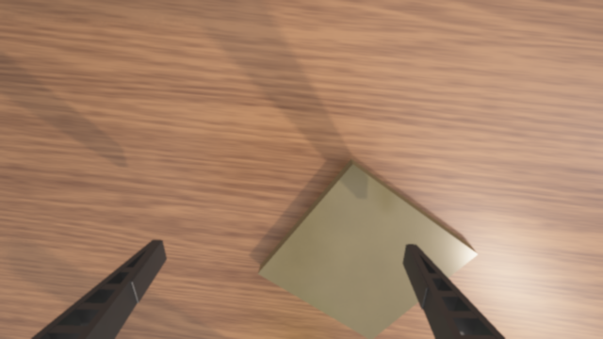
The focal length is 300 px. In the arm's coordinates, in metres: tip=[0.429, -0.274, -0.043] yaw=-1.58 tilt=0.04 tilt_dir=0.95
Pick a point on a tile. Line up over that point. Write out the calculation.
Tile: pixel (360, 251)
Spot straight below the gripper: (290, 214)
Offset right in the picture ≈ 0.037 m
Offset up in the picture ≈ -0.017 m
Picture right, in the arm's axes = (cos(yaw), sin(yaw)) = (cos(-1.58), sin(-1.58)) = (-0.009, -1.000)
Picture up, in the arm's axes = (-sin(yaw), cos(yaw)) = (1.000, -0.009)
Move = offset right · picture right + offset up · picture up = 0.037 · (-0.009, -1.000) + (-0.017) · (1.000, -0.009) = (-0.017, -0.037) m
New position = tip + move = (0.429, -0.274) + (-0.017, -0.037) = (0.412, -0.311) m
Length of the move = √((-0.017)² + (-0.037)²) = 0.041 m
Lined up already (within 0.02 m)? 0.041 ≥ 0.02, so no
